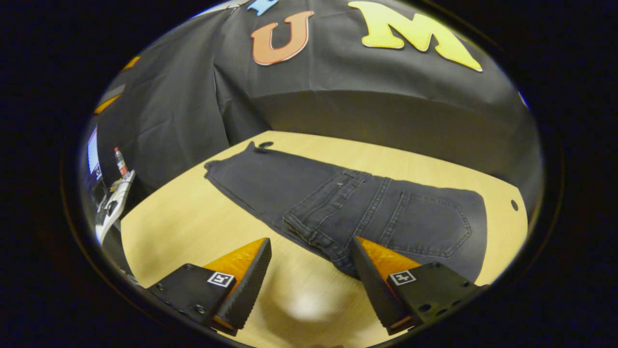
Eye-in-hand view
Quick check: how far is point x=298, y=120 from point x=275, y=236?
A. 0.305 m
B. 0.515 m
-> B
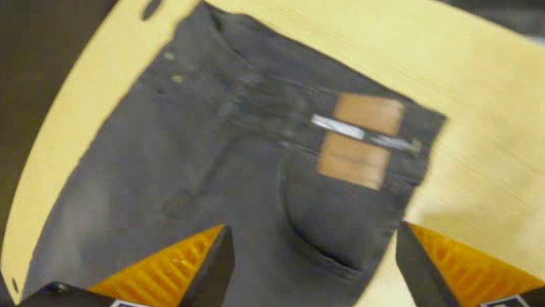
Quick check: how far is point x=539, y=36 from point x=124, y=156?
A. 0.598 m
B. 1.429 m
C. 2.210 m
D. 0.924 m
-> D
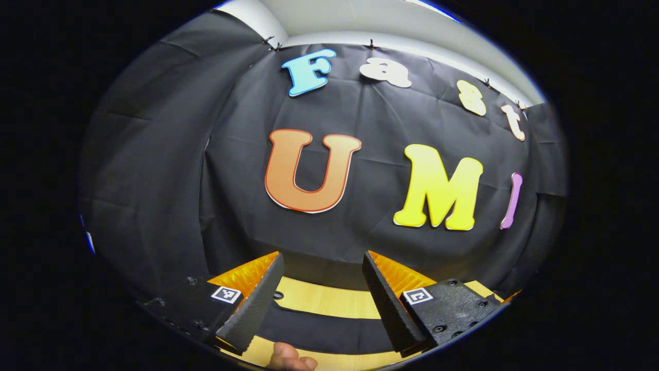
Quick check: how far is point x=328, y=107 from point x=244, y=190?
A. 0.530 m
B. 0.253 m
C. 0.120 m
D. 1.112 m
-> A
